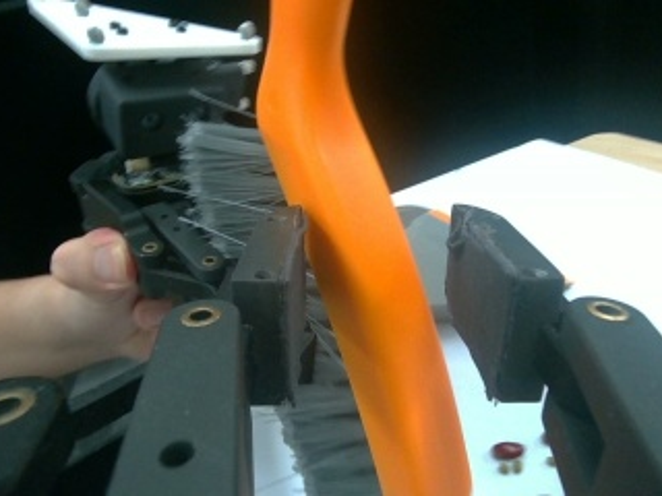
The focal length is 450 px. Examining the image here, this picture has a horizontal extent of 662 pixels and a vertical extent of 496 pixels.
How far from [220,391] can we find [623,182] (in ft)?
1.62

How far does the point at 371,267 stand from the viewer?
0.09 m

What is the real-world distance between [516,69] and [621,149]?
0.86 metres

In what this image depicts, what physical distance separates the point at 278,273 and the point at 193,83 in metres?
0.14

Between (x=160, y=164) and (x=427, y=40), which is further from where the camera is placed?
(x=427, y=40)

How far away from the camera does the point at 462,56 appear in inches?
45.71

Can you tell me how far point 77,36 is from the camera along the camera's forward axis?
15.6 cm

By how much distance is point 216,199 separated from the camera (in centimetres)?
16.2

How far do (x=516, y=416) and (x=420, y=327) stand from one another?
0.656 feet

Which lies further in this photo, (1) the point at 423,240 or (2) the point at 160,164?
(1) the point at 423,240

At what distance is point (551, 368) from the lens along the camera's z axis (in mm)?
71

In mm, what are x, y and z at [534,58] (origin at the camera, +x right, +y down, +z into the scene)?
(593, -551, 1284)

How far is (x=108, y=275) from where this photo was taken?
0.16 metres

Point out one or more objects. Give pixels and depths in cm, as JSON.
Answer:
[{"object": "orange handle", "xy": [363, 257], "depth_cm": 8.7}]

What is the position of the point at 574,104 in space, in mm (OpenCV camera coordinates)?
(712, -422, 1289)

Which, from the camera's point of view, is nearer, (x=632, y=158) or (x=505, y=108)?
(x=632, y=158)

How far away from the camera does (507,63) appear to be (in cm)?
123.7

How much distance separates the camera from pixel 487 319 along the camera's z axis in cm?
8.0
